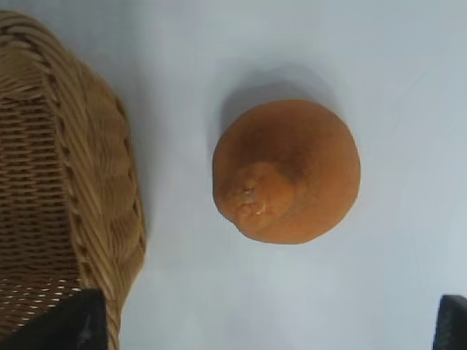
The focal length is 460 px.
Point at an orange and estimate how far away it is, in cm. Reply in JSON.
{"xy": [287, 170], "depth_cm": 22.2}
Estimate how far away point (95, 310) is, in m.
0.113
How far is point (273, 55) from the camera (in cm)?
27.3
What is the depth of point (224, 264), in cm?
31.1
